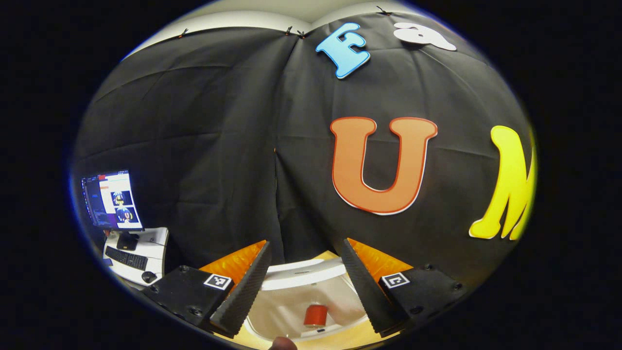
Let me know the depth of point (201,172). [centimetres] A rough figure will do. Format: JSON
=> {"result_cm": 53}
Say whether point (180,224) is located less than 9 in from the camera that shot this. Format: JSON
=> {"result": false}
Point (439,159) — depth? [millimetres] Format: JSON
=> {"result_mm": 261}
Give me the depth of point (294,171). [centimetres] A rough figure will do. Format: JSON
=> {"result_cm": 58}
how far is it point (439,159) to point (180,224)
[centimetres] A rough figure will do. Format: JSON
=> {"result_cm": 100}
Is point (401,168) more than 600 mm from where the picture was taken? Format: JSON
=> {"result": false}
